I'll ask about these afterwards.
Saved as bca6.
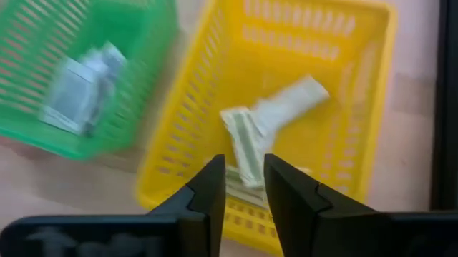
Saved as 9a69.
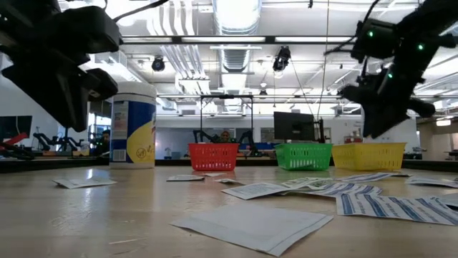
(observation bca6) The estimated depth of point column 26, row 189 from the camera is 187 millimetres.
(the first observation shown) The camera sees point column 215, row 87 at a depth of 183 millimetres.
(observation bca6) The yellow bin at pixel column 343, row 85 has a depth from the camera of 175 millimetres.
